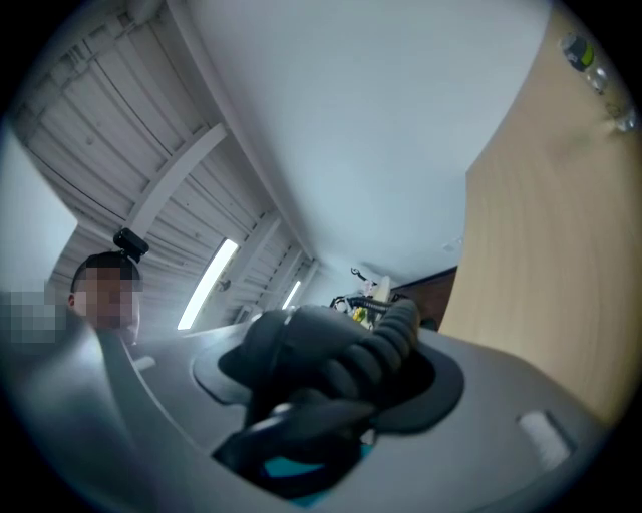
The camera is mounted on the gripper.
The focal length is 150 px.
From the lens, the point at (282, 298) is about 3.9 m away.
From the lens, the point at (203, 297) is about 1.2 m away.
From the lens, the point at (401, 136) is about 0.6 m away.
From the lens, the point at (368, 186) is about 1.0 m away.
